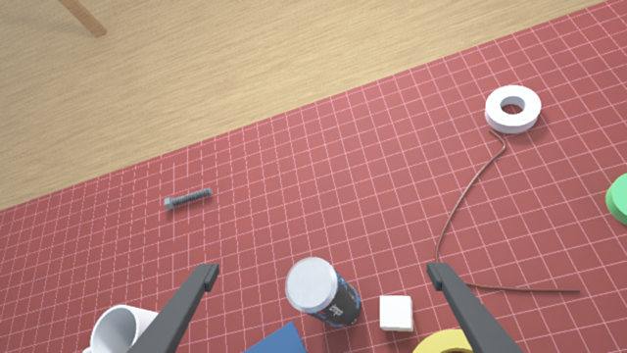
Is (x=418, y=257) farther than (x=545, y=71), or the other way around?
(x=545, y=71)

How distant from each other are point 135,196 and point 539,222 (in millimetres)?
615

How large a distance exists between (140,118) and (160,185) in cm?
137.2

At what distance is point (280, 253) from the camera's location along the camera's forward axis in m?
0.541

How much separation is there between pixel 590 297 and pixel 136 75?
2.145 m

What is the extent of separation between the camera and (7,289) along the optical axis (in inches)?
25.96

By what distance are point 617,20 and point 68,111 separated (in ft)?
7.624

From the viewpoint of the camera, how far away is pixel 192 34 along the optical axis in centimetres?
205.5

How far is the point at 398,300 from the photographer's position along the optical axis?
0.436 m

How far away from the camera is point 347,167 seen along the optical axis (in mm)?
573

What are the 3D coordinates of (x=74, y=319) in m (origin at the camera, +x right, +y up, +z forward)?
(-0.366, -0.219, 0.592)

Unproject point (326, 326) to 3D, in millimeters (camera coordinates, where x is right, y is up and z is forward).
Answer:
(16, -185, 479)

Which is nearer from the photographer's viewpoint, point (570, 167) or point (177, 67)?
point (570, 167)

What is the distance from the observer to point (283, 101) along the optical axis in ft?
5.412

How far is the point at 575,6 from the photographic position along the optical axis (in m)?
1.437

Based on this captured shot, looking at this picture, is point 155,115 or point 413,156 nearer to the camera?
point 413,156

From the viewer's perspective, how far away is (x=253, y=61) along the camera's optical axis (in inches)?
71.68

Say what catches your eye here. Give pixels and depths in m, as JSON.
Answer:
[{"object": "mug", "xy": [119, 329], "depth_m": 0.519}, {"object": "can", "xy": [322, 292], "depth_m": 0.363}, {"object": "block", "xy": [396, 313], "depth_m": 0.431}, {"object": "bolt", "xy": [186, 198], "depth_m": 0.617}]
